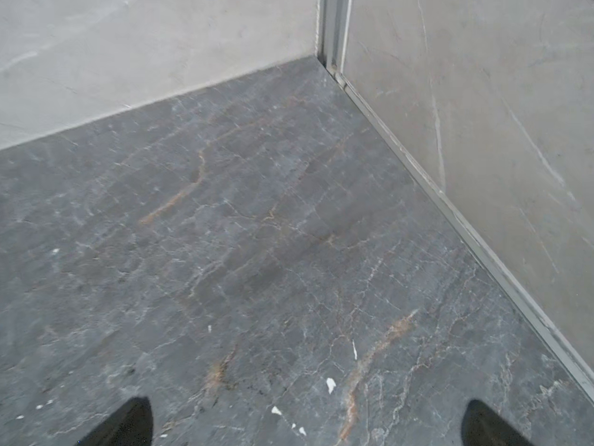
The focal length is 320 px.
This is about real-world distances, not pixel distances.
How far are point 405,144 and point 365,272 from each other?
221 mm

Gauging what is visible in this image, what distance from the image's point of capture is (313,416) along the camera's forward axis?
0.810 feet

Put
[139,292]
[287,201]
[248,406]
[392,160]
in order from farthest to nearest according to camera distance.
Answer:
1. [392,160]
2. [287,201]
3. [139,292]
4. [248,406]

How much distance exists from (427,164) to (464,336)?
0.734 ft

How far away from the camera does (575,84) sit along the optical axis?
0.242 metres

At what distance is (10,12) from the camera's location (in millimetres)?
327

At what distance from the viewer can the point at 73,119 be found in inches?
16.27

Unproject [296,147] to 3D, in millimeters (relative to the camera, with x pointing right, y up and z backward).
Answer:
(-1, 84, -389)

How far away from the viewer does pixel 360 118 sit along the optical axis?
1.363 ft

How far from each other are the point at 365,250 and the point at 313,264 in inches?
2.18

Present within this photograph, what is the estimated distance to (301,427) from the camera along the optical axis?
244 millimetres

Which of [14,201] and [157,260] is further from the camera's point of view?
[14,201]

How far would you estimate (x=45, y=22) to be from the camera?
1.128 feet

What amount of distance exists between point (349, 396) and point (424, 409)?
0.061 meters

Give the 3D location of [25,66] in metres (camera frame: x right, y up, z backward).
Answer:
(-0.296, 0.160, -0.363)

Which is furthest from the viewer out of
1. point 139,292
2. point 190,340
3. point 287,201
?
point 287,201

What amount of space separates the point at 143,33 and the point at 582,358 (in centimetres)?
58.3

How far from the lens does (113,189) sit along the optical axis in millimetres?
359

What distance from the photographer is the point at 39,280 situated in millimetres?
306

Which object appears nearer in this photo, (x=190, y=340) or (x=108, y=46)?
(x=190, y=340)

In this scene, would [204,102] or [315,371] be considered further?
[204,102]

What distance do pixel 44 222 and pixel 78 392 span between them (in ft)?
0.570

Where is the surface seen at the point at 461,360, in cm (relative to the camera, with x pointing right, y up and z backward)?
(14.2, -11.1, -26.6)
